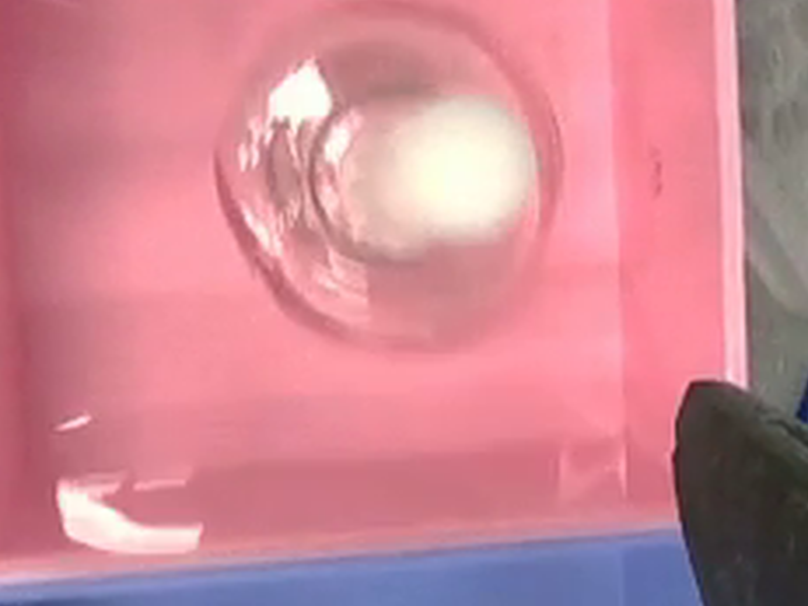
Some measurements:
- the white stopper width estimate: 2.7 centimeters.
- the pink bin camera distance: 35.5 centimeters.
